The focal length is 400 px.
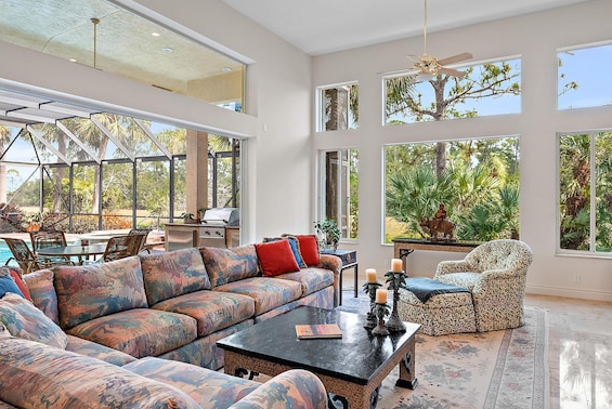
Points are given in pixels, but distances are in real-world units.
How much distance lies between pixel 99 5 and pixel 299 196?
4052 mm

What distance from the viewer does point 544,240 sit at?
5.49m

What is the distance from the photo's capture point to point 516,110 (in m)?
5.78

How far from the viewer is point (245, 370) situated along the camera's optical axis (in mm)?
2420

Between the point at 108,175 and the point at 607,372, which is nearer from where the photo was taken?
the point at 607,372

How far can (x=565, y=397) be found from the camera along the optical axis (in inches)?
103

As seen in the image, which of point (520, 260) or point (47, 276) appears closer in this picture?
point (47, 276)

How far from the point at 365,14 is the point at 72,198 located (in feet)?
15.7

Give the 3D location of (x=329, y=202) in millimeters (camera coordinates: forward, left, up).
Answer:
(7383, -443, 29)

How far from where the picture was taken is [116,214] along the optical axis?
580 cm

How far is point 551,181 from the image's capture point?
18.0ft

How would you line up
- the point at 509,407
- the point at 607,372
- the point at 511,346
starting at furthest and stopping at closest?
the point at 511,346 → the point at 607,372 → the point at 509,407

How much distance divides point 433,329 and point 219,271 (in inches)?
84.1

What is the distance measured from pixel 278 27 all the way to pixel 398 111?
7.79 feet

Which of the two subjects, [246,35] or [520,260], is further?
[246,35]

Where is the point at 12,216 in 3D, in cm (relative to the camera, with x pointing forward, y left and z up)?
(415, 304, -13)

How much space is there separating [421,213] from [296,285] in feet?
9.96

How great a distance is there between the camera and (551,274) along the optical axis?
5.45 meters

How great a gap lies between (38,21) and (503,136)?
5.78 m

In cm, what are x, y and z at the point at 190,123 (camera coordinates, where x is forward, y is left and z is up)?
(491, 142, 99)

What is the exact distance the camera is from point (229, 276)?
12.9 ft

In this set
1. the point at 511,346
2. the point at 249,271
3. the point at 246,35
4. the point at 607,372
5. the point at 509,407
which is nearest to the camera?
the point at 509,407

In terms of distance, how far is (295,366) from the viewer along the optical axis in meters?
2.14
